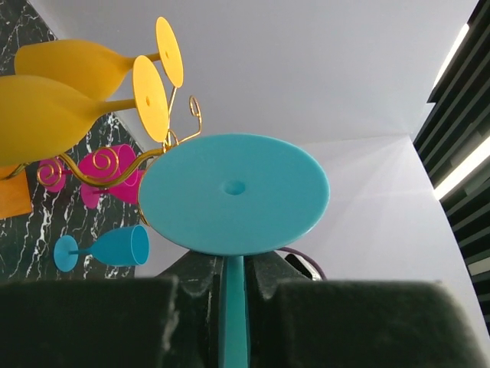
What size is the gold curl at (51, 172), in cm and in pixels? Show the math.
Real span ≈ 5.2 cm
Opposite edges: (38, 180), (62, 167)
Span in pixels = sqrt((62 - 38)^2 + (180 - 167)^2) = 27 px
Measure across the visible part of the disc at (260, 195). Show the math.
Real span ≈ 7.0 cm
Opposite edges: (138, 195), (328, 195)
Span in pixels = 328 - 138 = 190 px
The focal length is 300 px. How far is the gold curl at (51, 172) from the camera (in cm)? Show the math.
Depth = focal length * real span / span in pixels = 300 * 5.2 / 27 = 57.8 cm
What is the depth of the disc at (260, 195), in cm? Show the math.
Depth = focal length * real span / span in pixels = 300 * 7.0 / 190 = 11.1 cm
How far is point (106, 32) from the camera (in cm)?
69.7
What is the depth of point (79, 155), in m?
0.702
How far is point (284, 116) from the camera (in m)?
0.987
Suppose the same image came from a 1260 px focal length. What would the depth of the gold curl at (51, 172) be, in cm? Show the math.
Depth = focal length * real span / span in pixels = 1260 * 5.2 / 27 = 242.7 cm
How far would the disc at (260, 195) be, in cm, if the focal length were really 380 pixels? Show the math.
Depth = focal length * real span / span in pixels = 380 * 7.0 / 190 = 14.0 cm
